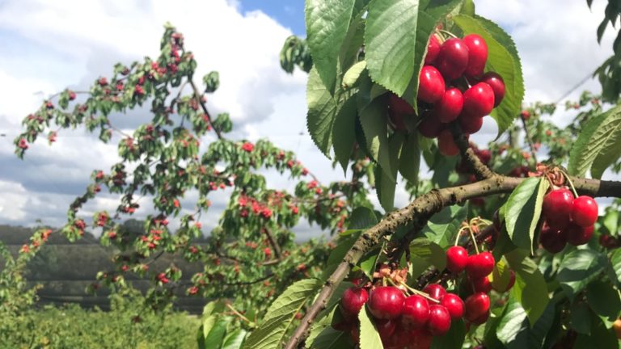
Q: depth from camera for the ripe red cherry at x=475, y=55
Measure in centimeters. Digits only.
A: 50.9
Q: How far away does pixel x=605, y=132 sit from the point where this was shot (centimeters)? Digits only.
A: 55.8
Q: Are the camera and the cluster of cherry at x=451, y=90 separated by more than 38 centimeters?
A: yep
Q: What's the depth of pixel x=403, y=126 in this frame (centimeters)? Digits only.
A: 52.0
